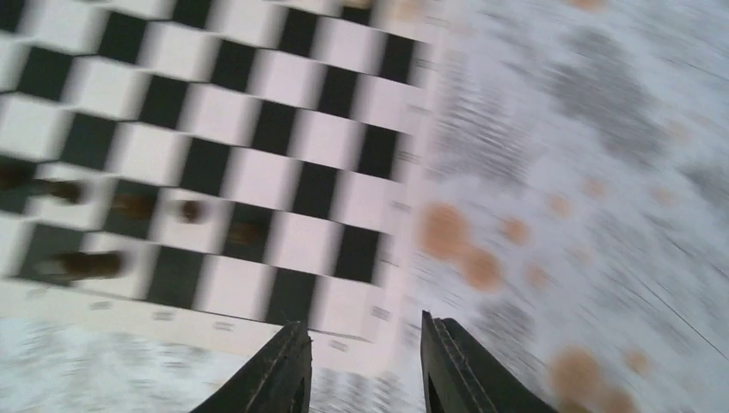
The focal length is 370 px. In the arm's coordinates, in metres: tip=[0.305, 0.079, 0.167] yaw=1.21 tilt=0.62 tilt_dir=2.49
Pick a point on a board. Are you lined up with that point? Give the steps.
Board: at (234, 105)
Where the gripper would land if it went straight down: (329, 295)
Error right in the picture ≈ -0.068 m
Error up in the picture ≈ 0.128 m
Picture right, in the arm's axes = (cos(yaw), sin(yaw)) = (cos(1.21), sin(1.21)) = (0.353, 0.936)
Picture up, in the arm's axes = (-sin(yaw), cos(yaw)) = (-0.936, 0.353)
Move = error right * picture right + error up * picture up = -0.068 * (0.353, 0.936) + 0.128 * (-0.936, 0.353) = (-0.144, -0.018) m
Goal = tip + move = (0.305, 0.079) + (-0.144, -0.018) = (0.161, 0.061) m
Distance to move = sqrt((-0.144)^2 + (-0.018)^2) = 0.145 m
Lined up (within 0.02 m)? 0.145 >= 0.02, so no
